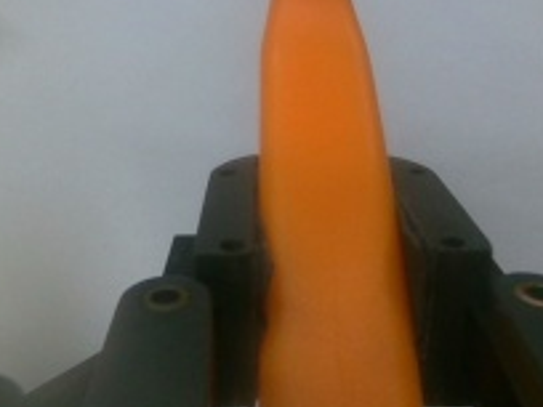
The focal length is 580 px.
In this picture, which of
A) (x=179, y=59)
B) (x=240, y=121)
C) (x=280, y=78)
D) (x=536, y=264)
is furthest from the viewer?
(x=179, y=59)

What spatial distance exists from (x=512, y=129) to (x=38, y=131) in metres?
0.196

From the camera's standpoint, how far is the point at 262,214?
9.4cm

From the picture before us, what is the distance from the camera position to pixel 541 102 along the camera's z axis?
23.0cm

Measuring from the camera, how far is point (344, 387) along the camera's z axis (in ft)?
0.248

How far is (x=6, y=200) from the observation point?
0.746 feet

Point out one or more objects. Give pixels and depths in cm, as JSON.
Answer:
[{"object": "handle", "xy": [328, 251], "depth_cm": 8.7}]

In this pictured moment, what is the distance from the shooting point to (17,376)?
184 mm

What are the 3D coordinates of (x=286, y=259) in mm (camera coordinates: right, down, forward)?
(2, 8, 87)

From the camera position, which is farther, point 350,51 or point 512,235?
point 512,235

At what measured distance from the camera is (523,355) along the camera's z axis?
6.3cm

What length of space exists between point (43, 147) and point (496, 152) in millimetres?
183

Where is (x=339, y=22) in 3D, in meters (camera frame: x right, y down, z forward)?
(0.016, -0.043, 0.135)

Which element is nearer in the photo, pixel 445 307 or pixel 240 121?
pixel 445 307

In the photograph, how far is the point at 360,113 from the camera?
10.8cm

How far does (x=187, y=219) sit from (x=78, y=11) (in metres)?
0.153

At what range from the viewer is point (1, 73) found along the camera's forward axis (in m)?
0.275

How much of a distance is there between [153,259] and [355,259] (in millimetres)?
131
